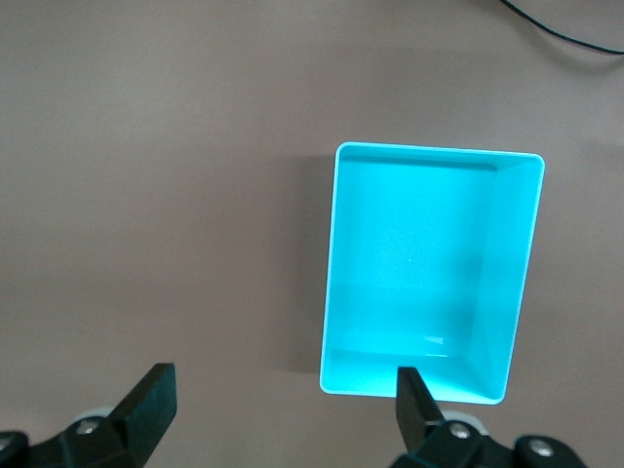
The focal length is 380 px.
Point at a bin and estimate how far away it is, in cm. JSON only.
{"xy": [419, 264], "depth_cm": 55.9}
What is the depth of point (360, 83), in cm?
51.4
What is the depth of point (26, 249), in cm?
56.9
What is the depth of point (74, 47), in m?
0.515
